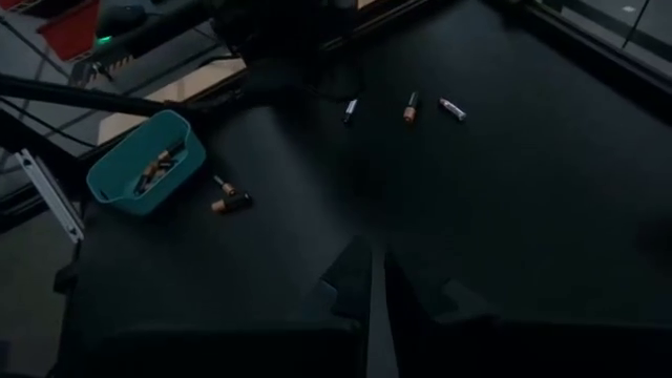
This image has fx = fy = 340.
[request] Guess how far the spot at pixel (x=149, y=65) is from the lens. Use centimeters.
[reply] 238.6 centimetres.
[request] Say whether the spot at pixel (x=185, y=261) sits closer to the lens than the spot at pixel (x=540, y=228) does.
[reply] Nope.
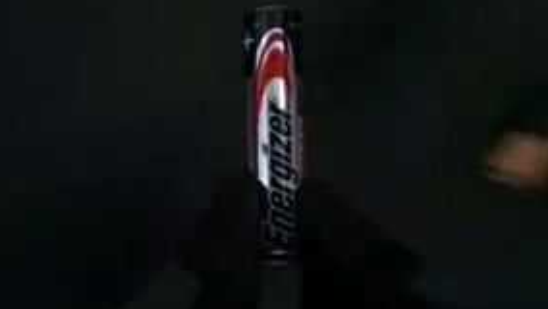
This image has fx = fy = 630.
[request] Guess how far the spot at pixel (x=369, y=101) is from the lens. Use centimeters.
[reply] 21.5 centimetres.
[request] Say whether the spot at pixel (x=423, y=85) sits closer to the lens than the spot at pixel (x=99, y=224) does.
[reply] Nope.
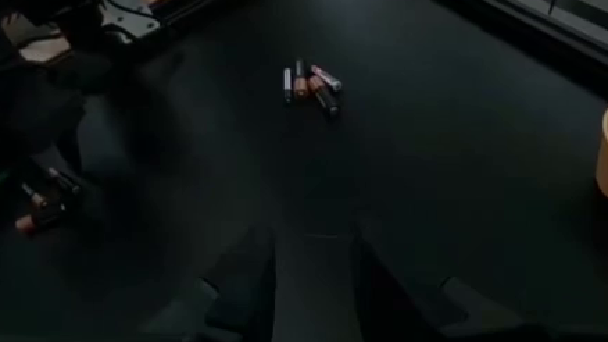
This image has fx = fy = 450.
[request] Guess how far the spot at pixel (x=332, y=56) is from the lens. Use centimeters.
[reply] 48.0 centimetres.
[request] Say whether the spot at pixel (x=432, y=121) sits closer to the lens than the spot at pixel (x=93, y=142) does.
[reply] Yep.
